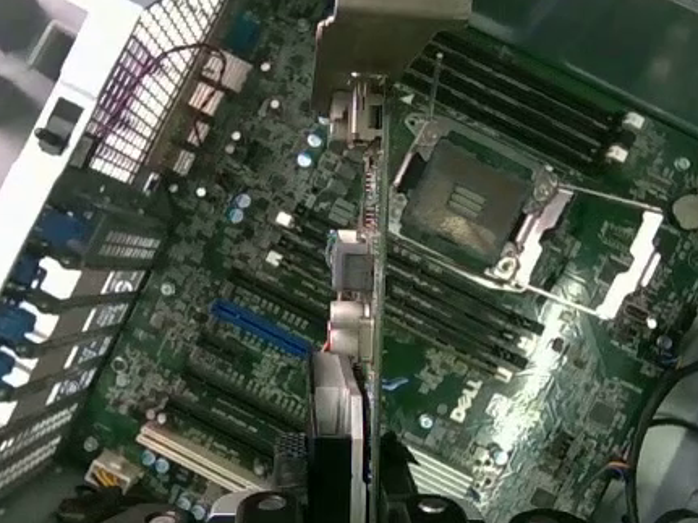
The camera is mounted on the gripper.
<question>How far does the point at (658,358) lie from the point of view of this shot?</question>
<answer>~35.8 cm.</answer>
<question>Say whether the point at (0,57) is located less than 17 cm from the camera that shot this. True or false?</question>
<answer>False.</answer>
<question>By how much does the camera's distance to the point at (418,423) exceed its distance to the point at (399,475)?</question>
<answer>~23.1 cm.</answer>
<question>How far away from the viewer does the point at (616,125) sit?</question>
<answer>~35.8 cm.</answer>
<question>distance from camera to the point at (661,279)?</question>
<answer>~36.6 cm.</answer>
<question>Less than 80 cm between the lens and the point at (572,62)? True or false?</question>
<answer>True.</answer>
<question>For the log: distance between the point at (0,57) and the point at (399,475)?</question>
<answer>~37.3 cm.</answer>
